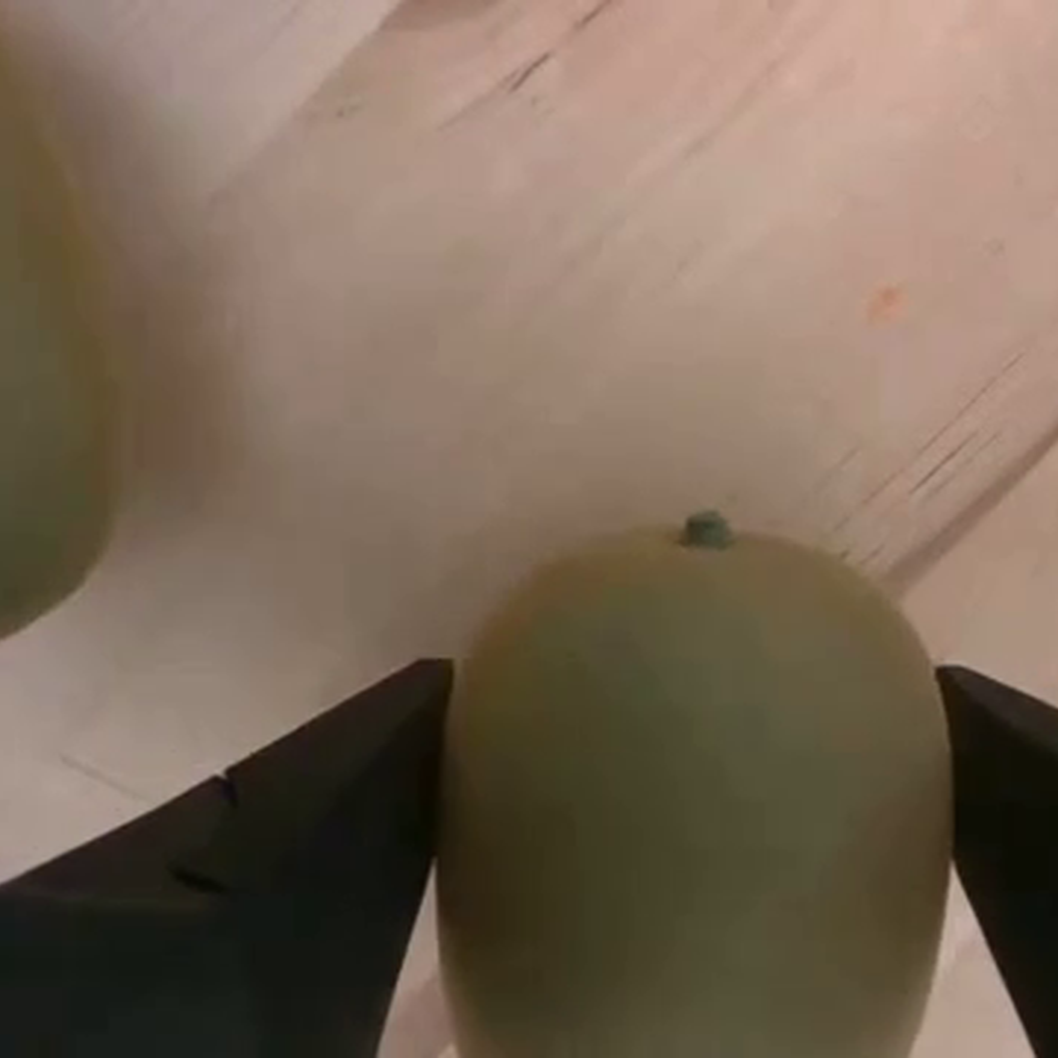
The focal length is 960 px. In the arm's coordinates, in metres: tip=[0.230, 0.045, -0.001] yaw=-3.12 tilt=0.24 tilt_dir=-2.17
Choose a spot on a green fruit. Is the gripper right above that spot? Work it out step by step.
Green fruit: pixel (686, 768)
Going straight down, the gripper lands at: (709, 696)
Gap right in the picture: about -0.009 m
Gap up in the picture: about 0.004 m
Picture right, in the arm's axes = (cos(yaw), sin(yaw)) = (cos(-3.12), sin(-3.12)) = (-1.000, -0.022)
Picture up, in the arm's axes = (-sin(yaw), cos(yaw)) = (0.022, -1.000)
Move = gap right * picture right + gap up * picture up = -0.009 * (-1.000, -0.022) + 0.004 * (0.022, -1.000) = (0.009, -0.004) m
Goal = tip + move = (0.230, 0.045) + (0.009, -0.004) = (0.239, 0.041) m
Length of the move = sqrt(0.009^2 + (-0.004)^2) = 0.010 m
Lined up (within 0.02 m)? 0.010 < 0.02, so yes
